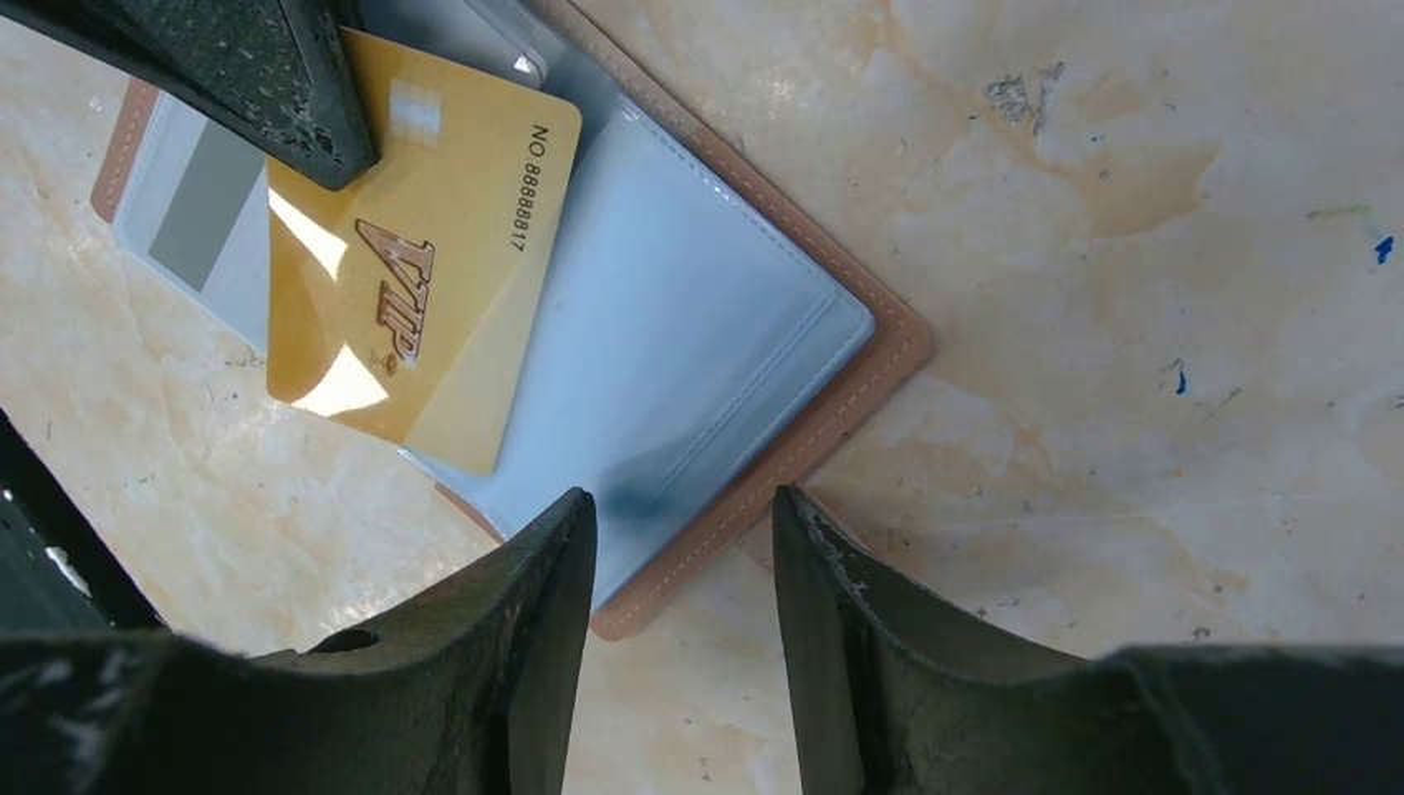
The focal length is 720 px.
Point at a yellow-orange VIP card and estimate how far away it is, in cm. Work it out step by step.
Pixel: (411, 252)
Opposite edges: (270, 212), (540, 286)
Size in the image = √((540 − 270)² + (286 − 212)²) = 280 px
Real size ≈ 5.3 cm
Depth = focal length × real size / size in the image = 720 × 5.3 / 280 = 13.6 cm
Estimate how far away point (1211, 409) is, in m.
0.128
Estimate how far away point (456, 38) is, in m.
0.123
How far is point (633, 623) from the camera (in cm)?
17.3
